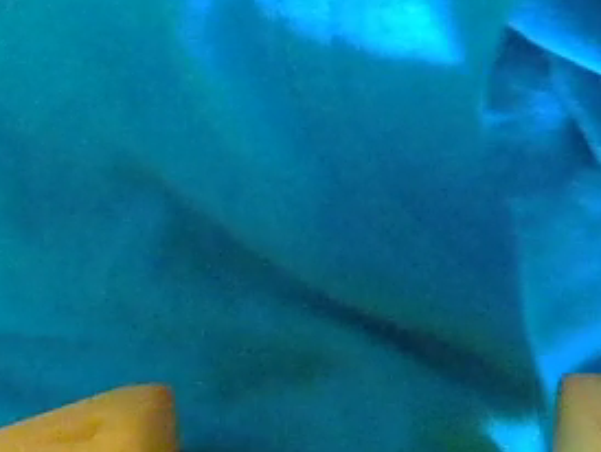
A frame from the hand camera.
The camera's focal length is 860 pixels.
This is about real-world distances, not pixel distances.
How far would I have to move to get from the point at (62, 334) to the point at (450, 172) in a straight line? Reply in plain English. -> Measured in 3D, the distance from the point at (62, 334) to the point at (450, 172) is 57 mm.
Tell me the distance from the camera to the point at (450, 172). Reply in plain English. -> From the viewpoint of this photo, the point at (450, 172) is 80 mm away.
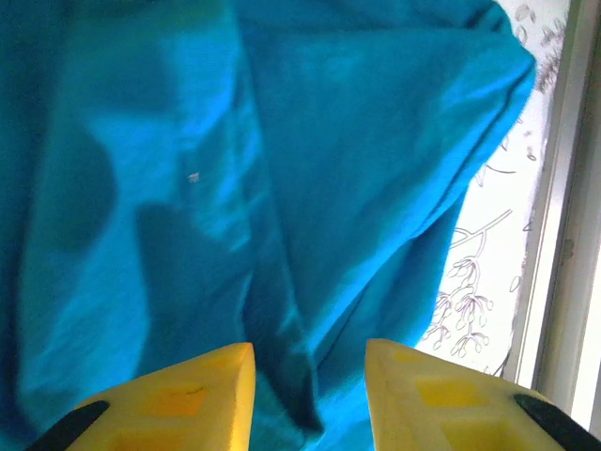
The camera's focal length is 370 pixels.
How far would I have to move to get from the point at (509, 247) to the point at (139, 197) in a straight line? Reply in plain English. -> Measured in 3D, the distance from the point at (509, 247) to the point at (139, 197) is 136 mm.
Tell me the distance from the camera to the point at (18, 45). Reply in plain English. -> From the viewpoint of this photo, the point at (18, 45) is 111 mm away.
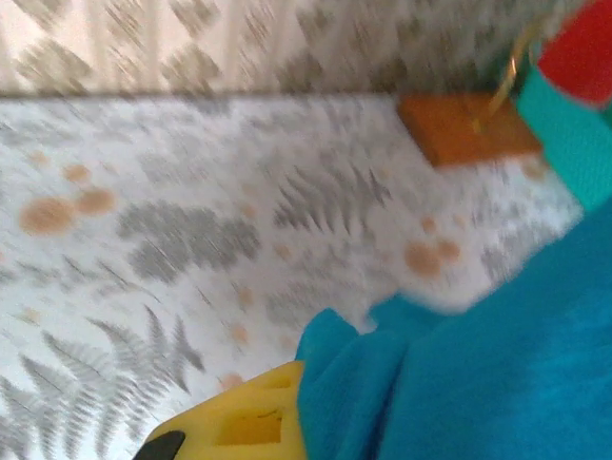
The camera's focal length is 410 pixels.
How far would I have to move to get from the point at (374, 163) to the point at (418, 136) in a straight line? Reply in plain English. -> Measured in 3D, the distance from the point at (374, 163) to the point at (418, 136) is 90 mm.
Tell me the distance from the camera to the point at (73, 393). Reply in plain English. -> From the viewpoint of this photo, the point at (73, 393) is 288 mm away.
